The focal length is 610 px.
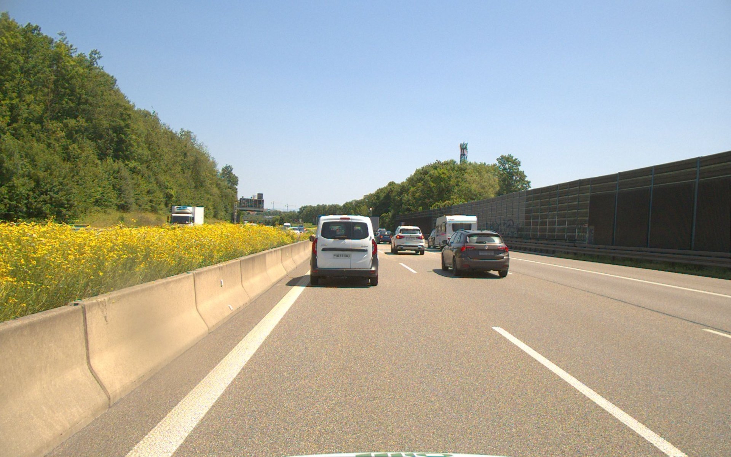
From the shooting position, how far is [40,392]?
4217mm

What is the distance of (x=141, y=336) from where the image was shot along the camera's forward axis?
628cm

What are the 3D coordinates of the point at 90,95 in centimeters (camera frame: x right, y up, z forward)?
(-3409, 1494, 7465)

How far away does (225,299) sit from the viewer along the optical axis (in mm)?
10206

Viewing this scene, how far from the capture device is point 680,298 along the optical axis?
47.9 ft

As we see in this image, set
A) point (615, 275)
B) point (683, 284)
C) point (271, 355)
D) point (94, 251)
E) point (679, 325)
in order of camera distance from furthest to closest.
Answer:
point (615, 275)
point (683, 284)
point (679, 325)
point (271, 355)
point (94, 251)

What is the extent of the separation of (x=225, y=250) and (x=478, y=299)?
18.9 feet

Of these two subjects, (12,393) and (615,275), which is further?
(615,275)

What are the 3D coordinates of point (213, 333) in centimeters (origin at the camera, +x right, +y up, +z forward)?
(-224, -147, 875)

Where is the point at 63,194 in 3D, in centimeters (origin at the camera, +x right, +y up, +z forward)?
(-2920, 277, 5819)

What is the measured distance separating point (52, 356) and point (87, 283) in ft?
4.20

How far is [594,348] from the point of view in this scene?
26.6 feet

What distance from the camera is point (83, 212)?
63686mm

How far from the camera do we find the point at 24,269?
209 inches

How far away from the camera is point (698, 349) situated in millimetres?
8153

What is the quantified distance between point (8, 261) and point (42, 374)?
1288 mm

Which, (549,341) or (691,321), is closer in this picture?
(549,341)

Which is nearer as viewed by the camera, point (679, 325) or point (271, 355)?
point (271, 355)

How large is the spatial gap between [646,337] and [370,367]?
185 inches

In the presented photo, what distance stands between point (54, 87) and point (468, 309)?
70.5 metres

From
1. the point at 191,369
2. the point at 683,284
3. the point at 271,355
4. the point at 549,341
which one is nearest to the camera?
the point at 191,369

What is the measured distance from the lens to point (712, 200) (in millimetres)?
26564

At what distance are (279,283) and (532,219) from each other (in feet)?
128
